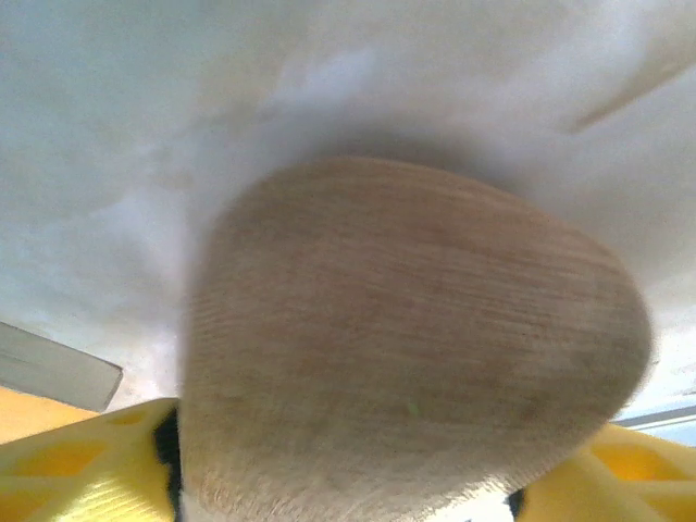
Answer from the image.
### Give me the range from the camera to the surface at (x=181, y=46). Use centimeters.
about 5.1 centimetres

### Give me the range from the camera to the surface at (x=168, y=504). Use centimeters.
about 8.2 centimetres

### Give me the range from the camera to the surface at (x=69, y=470). Use centimeters.
about 7.2 centimetres

### Give me the range from the camera to the surface at (x=223, y=333). Use centimeters.
about 6.1 centimetres

### Give me the range from the camera to the surface at (x=136, y=172). Use centimeters.
about 6.6 centimetres

